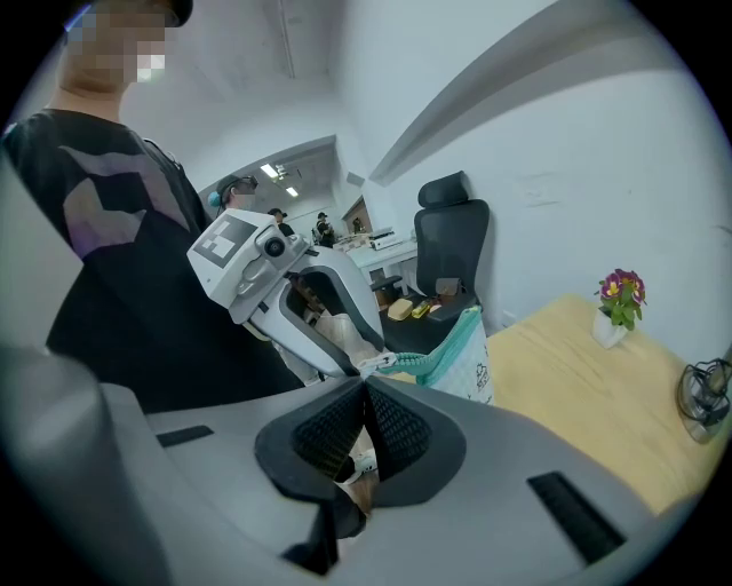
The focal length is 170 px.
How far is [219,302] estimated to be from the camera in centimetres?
12.6

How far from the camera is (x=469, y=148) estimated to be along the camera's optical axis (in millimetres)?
603

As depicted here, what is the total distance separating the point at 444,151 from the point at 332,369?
1164mm

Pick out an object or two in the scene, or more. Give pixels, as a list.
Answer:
- pouch [463,364]

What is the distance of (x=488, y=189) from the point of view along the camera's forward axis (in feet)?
2.052

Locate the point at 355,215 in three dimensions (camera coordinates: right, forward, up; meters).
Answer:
(-0.235, 3.881, 1.791)

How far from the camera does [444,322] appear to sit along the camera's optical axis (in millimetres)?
605

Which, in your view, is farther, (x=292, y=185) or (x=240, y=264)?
(x=292, y=185)

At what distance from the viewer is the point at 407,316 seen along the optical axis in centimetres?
104.6

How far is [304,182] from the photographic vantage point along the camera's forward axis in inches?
155.59

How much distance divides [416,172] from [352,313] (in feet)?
4.564

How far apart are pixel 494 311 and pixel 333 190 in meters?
4.574

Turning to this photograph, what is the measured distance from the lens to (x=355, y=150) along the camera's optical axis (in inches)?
63.47

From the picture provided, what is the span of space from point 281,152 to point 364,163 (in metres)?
1.000

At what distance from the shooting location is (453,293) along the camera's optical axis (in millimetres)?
851

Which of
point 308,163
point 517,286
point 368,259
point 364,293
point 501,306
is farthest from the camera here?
point 308,163

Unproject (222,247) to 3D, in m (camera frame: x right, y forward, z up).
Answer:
(-0.132, 0.131, 0.040)
